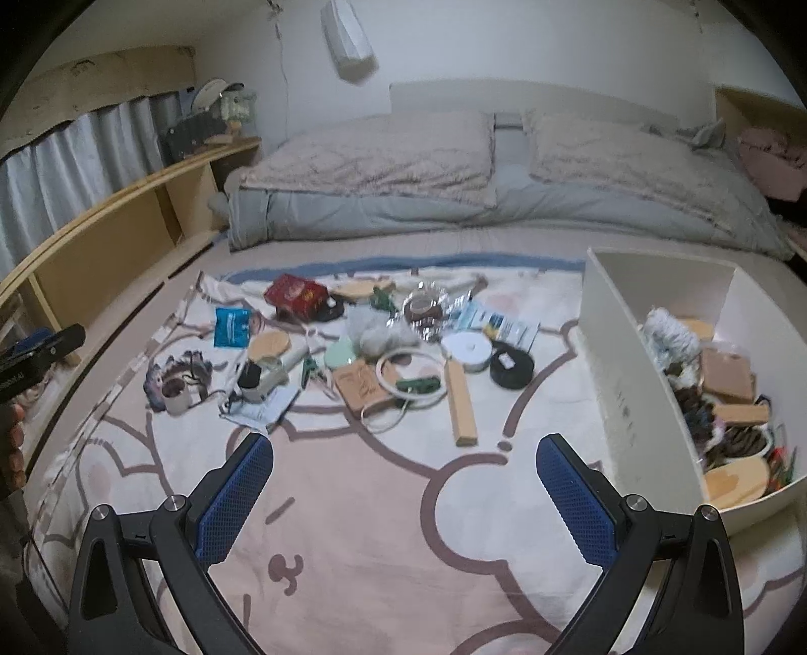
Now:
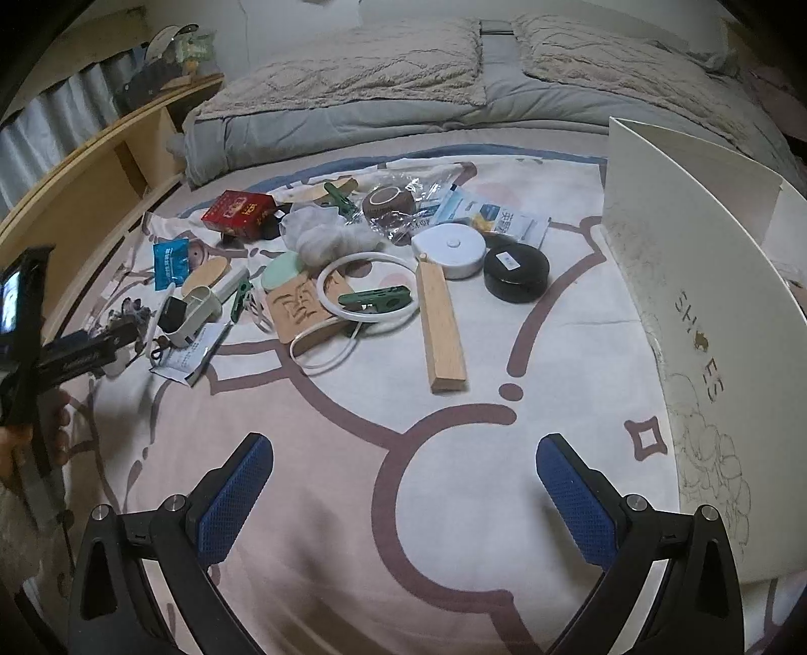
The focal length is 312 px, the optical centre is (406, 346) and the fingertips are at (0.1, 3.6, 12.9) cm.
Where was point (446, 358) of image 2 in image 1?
[465, 423]
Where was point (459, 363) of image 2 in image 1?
[473, 427]
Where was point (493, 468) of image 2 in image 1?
[493, 490]
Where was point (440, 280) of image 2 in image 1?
[461, 373]
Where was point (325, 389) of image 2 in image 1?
[385, 442]
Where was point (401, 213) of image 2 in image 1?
[433, 319]
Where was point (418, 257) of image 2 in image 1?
[446, 356]
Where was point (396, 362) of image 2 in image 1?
[432, 426]
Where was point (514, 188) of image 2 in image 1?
[515, 299]
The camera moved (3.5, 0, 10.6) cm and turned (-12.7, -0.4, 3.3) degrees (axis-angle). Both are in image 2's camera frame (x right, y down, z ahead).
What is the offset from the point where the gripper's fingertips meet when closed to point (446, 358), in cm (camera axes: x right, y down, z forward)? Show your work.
Same point in image 1: (465, 423)
Lens distortion: too large to triangulate
Depth by eye ~ 17.1 cm
Right of the camera = (x - centre x) * depth / focal length = (446 - 406) * 17.1 / 312 = 2.2 cm
Down from the camera = (y - centre y) * depth / focal length = (358 - 346) * 17.1 / 312 = 0.7 cm
From the fingertips = (right, down, depth) - fingertips = (2.2, 0.7, 17.1) - (0.1, 3.6, 12.9) = (2.1, -2.9, 4.2) cm
Between the fingers? no
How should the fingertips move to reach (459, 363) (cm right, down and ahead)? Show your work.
Same point in image 1: (473, 427)
Lens distortion: too large to triangulate
Depth by eye ~ 17.0 cm
Right of the camera = (x - centre x) * depth / focal length = (459 - 406) * 17.0 / 312 = 2.9 cm
Down from the camera = (y - centre y) * depth / focal length = (363 - 346) * 17.0 / 312 = 0.9 cm
From the fingertips = (right, down, depth) - fingertips = (2.9, 0.9, 17.0) - (0.1, 3.6, 12.9) = (2.8, -2.7, 4.1) cm
Between the fingers? no
